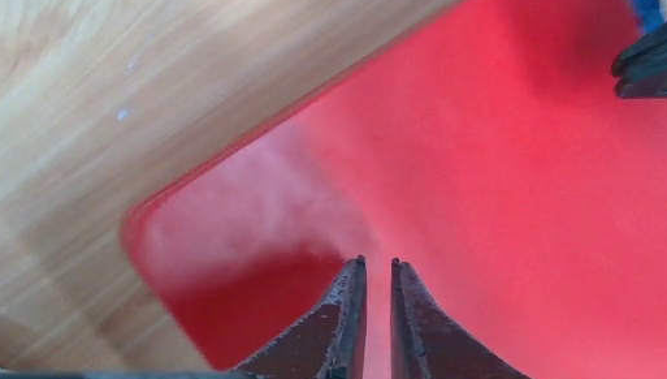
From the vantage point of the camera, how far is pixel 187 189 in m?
0.151

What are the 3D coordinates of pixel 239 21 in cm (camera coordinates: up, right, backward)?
(6.7, -3.7, -22.9)

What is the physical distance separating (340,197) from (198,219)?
42 mm

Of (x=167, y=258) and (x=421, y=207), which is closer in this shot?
(x=167, y=258)

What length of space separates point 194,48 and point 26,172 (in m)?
0.073

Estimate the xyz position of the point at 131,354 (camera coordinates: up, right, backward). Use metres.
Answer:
(-0.060, -0.072, -0.207)

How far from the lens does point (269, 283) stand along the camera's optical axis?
0.160 m

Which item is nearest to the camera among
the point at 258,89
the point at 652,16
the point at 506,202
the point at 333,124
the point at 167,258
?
the point at 167,258

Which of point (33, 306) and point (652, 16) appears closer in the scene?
point (33, 306)

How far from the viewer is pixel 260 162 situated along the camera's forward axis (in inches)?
6.30

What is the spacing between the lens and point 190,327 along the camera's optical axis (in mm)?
151

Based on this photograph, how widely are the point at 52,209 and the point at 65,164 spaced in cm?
1.6

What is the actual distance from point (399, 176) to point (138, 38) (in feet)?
0.367

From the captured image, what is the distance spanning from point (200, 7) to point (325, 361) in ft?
0.581

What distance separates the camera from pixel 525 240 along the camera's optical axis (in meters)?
0.194

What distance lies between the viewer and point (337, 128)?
0.558 ft

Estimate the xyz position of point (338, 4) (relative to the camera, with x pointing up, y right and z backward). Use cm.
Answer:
(8.0, 0.3, -24.6)

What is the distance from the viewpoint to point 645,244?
0.704ft

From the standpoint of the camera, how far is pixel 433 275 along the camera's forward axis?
0.180 meters

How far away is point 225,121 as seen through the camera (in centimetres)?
22.5

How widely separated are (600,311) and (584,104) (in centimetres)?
7.9

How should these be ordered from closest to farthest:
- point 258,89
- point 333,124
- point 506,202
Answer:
point 333,124, point 506,202, point 258,89

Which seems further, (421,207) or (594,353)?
(594,353)
